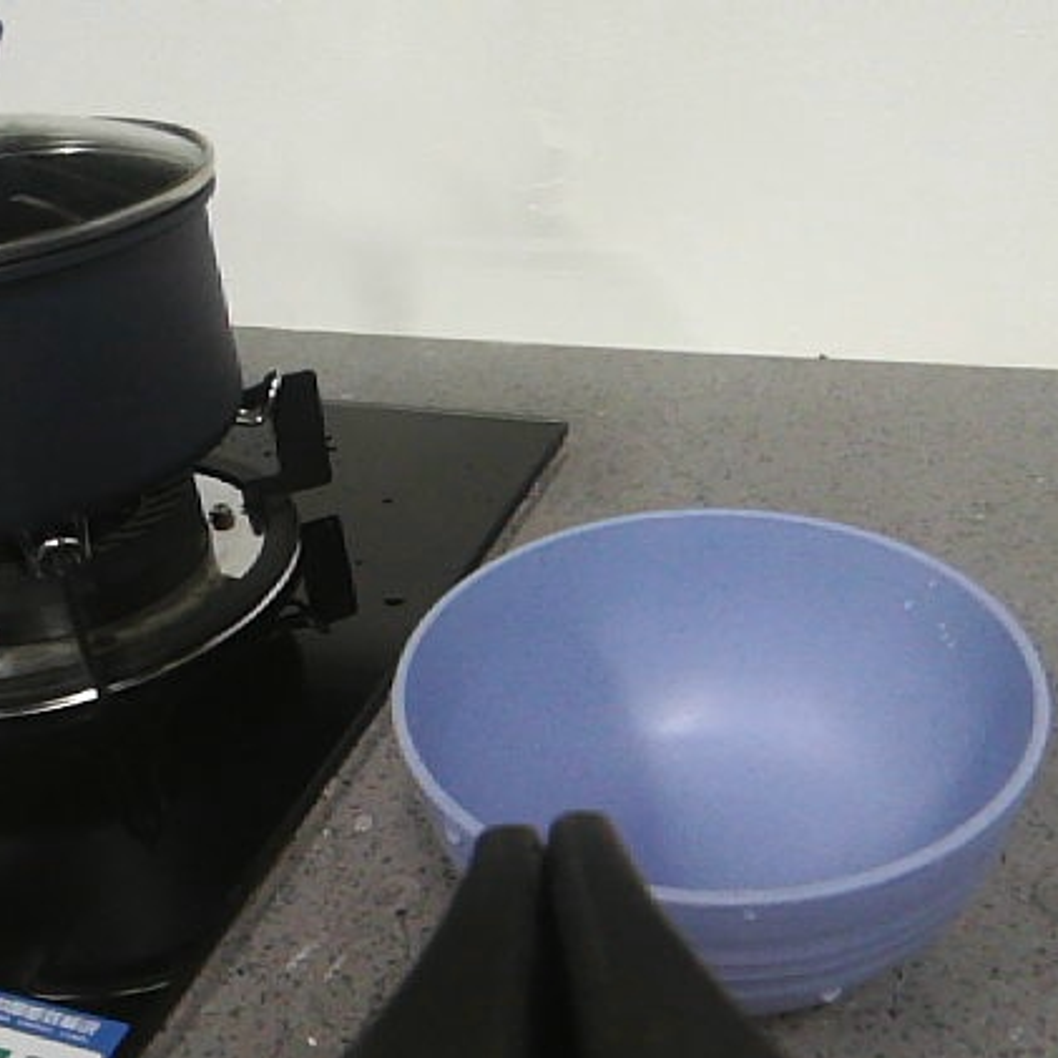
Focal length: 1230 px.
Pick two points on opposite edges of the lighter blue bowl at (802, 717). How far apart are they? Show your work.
True size ~ 14.9 cm
Edges: (453, 588), (994, 860)
Size in pixels = sqrt((994 - 453)**2 + (860 - 588)**2) = 606 px
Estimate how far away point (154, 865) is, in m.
0.34
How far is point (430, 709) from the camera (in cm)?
30.2
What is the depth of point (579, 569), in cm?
34.8
